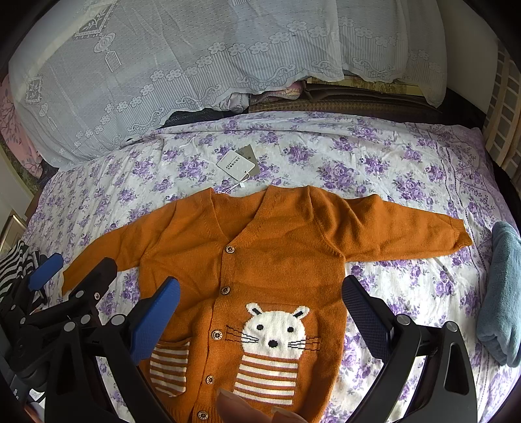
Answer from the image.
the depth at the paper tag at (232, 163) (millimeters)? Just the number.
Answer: 411
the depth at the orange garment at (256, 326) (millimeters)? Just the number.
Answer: 205
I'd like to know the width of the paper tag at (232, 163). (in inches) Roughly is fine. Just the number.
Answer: 2
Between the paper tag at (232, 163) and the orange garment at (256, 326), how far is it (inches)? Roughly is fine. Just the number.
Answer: 13
